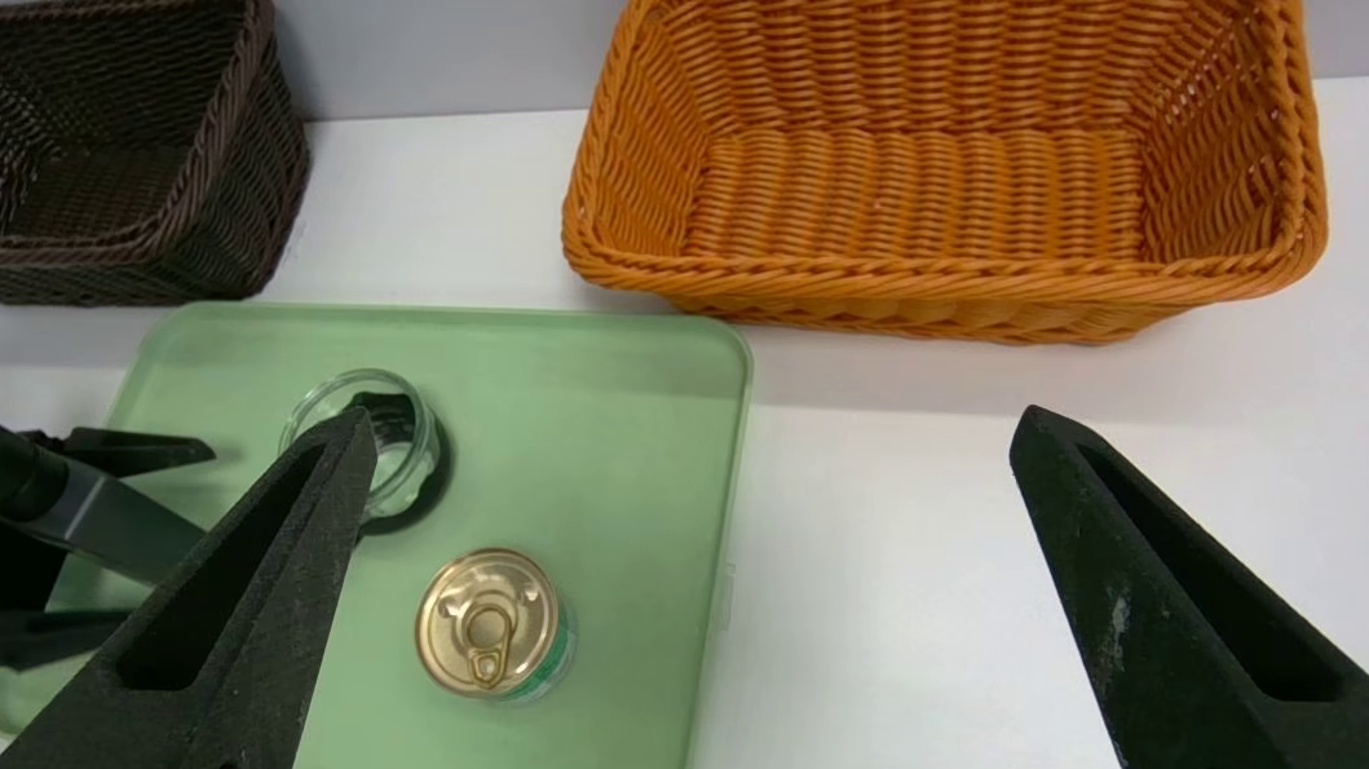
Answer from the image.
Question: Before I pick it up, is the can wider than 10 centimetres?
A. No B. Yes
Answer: A. No

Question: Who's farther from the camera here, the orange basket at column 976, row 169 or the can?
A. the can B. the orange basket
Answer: B. the orange basket

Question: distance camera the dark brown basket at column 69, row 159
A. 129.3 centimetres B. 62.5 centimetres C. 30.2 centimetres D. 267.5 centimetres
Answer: B. 62.5 centimetres

